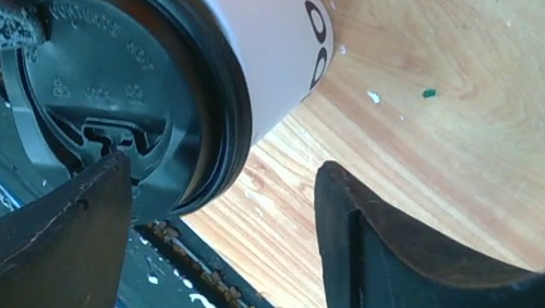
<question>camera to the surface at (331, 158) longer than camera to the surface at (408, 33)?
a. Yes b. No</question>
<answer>a.</answer>
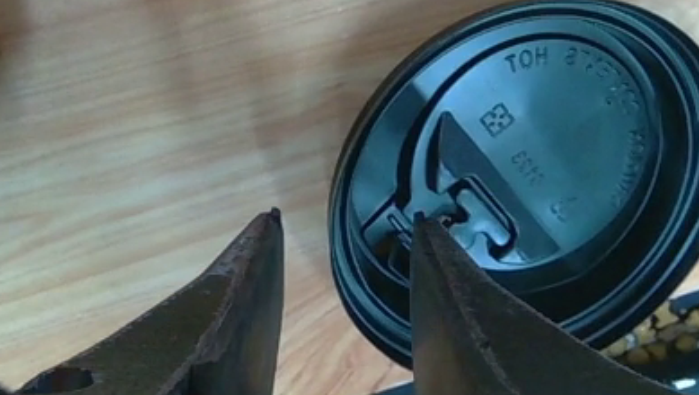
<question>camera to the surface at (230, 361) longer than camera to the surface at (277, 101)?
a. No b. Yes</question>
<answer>a.</answer>
